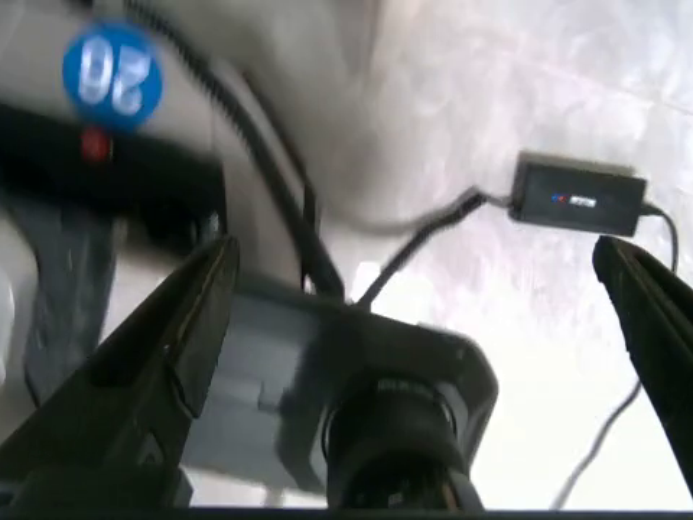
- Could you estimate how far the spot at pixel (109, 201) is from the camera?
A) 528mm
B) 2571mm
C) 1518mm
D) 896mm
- A
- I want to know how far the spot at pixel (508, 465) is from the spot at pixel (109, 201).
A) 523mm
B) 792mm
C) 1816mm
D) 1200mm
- B
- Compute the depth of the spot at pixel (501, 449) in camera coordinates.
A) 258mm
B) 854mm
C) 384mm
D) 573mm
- B
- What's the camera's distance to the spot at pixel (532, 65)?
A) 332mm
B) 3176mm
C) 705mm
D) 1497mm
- C
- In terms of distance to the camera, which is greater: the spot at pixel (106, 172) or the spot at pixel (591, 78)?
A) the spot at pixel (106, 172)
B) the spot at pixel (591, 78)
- B
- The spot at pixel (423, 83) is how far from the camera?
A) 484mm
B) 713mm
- B
